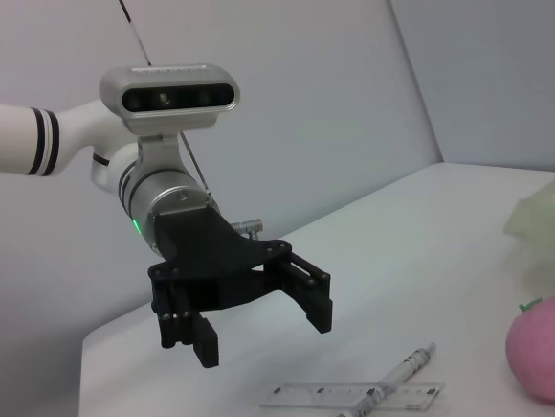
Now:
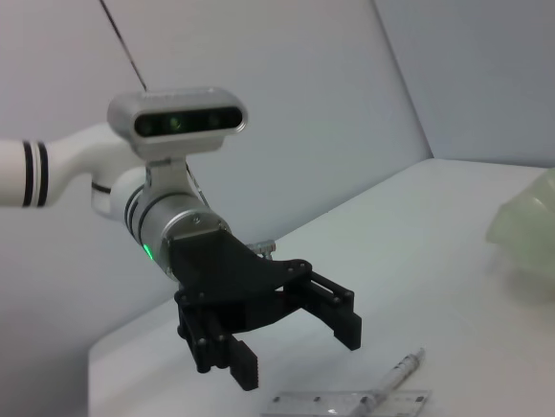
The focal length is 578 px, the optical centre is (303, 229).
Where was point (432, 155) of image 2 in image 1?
[442, 159]
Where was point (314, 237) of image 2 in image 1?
[319, 235]
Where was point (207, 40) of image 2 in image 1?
[220, 29]
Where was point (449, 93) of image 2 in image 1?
[464, 94]
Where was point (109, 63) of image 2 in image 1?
[119, 46]
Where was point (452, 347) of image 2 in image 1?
[465, 342]
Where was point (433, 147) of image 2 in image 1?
[444, 150]
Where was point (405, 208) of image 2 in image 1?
[414, 209]
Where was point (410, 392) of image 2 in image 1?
[421, 385]
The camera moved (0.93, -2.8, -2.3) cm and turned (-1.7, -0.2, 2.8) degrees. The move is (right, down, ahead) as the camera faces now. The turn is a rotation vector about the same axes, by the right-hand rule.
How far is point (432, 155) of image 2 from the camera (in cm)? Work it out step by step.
In image 1: (442, 159)
Lens distortion: small
Without the rotation = (442, 159) rotated by (1.7, 0.2, -2.8) degrees = (441, 135)
Shift in y = 135 - 155 = -20 px
Pixels from centre = 135 - 229 = -94 px
Depth = (focal length * move down - pixels from centre * move ahead) / shift = (578 * (-2.8) - (-94) * (-2.3)) / (-20) = (-1618.4 - 216.2) / (-20) = -1834.6 / (-20) = 91.7 cm
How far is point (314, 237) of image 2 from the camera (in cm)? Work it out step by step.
In image 1: (319, 235)
Lens distortion: small
Without the rotation = (319, 235) rotated by (1.7, 0.2, -2.8) degrees = (321, 217)
Shift in y = 217 - 237 = -20 px
Pixels from centre = 217 - 229 = -12 px
Depth = (focal length * move down - pixels from centre * move ahead) / shift = (578 * (-2.8) - (-12) * (-2.3)) / (-20) = (-1618.4 - 27.6) / (-20) = -1646 / (-20) = 82.3 cm
